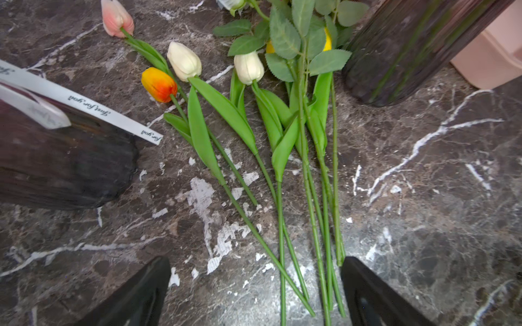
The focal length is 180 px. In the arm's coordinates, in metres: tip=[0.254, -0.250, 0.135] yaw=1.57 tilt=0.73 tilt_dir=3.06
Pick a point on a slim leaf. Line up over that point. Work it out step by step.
Slim leaf: pixel (330, 60)
Spot straight below the gripper: (247, 236)
Gap right in the picture ≈ 0.101 m
Gap up in the picture ≈ 0.197 m
Picture right, in the arm's axes = (cos(yaw), sin(yaw)) = (cos(1.57), sin(1.57)) = (0.001, 1.000)
Picture up, in the arm's axes = (-sin(yaw), cos(yaw)) = (-1.000, 0.001)
Move = gap right · picture right + gap up · picture up = 0.101 · (0.001, 1.000) + 0.197 · (-1.000, 0.001) = (-0.197, 0.101) m
Target = tip + move = (0.254, -0.250) + (-0.197, 0.101) = (0.057, -0.149) m
Length of the move = √((-0.197)² + 0.101²) = 0.221 m
Lined up before moving (within 0.02 m)? 0.221 ≥ 0.02, so no
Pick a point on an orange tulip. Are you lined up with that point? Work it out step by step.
Orange tulip: pixel (158, 83)
Spot straight below the gripper: (247, 236)
Gap right in the picture ≈ -0.109 m
Gap up in the picture ≈ 0.168 m
Picture right, in the arm's axes = (cos(yaw), sin(yaw)) = (cos(1.57), sin(1.57)) = (0.001, 1.000)
Picture up, in the arm's axes = (-sin(yaw), cos(yaw)) = (-1.000, 0.001)
Move = gap right · picture right + gap up · picture up = -0.109 · (0.001, 1.000) + 0.168 · (-1.000, 0.001) = (-0.168, -0.109) m
Target = tip + move = (0.254, -0.250) + (-0.168, -0.109) = (0.086, -0.359) m
Length of the move = √((-0.168)² + (-0.109)²) = 0.200 m
Lined up (within 0.02 m)? 0.200 ≥ 0.02, so no
